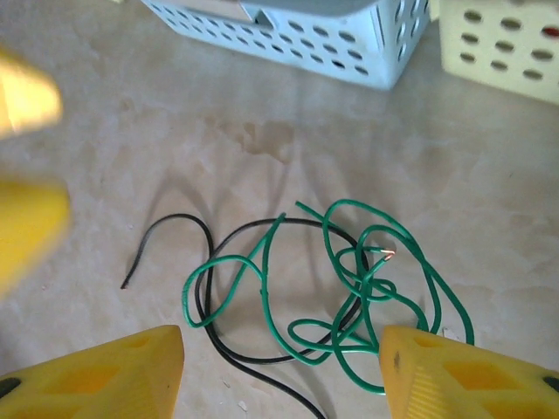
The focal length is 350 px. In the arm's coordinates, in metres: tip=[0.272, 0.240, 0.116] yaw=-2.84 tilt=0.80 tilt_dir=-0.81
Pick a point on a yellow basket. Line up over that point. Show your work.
Yellow basket: pixel (500, 44)
Going straight down, the gripper lands at: (359, 321)
Offset right in the image ≈ 0.076 m
Offset up in the image ≈ 0.117 m
Image right, in the arm's axes = (cos(yaw), sin(yaw)) = (cos(-2.84), sin(-2.84)) = (-0.955, -0.297)
Image up, in the arm's axes = (-sin(yaw), cos(yaw)) = (0.297, -0.955)
Move = offset right * image right + offset up * image up = 0.076 * (-0.955, -0.297) + 0.117 * (0.297, -0.955) = (-0.038, -0.134) m
Goal = tip + move = (0.272, 0.240) + (-0.038, -0.134) = (0.234, 0.106) m
Length of the move = sqrt((-0.038)^2 + (-0.134)^2) = 0.139 m
Lined up before the move (within 0.02 m)? 0.139 >= 0.02, so no
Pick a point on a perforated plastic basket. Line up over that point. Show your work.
Perforated plastic basket: pixel (355, 41)
Going straight down, the gripper lands at: (359, 321)
Offset right in the image ≈ 0.018 m
Offset up in the image ≈ 0.128 m
Image right, in the arm's axes = (cos(yaw), sin(yaw)) = (cos(-2.84), sin(-2.84)) = (-0.955, -0.297)
Image up, in the arm's axes = (-sin(yaw), cos(yaw)) = (0.297, -0.955)
Move = offset right * image right + offset up * image up = 0.018 * (-0.955, -0.297) + 0.128 * (0.297, -0.955) = (0.021, -0.128) m
Goal = tip + move = (0.272, 0.240) + (0.021, -0.128) = (0.293, 0.112) m
Length of the move = sqrt(0.021^2 + (-0.128)^2) = 0.130 m
Lined up before the move (within 0.02 m)? 0.130 >= 0.02, so no
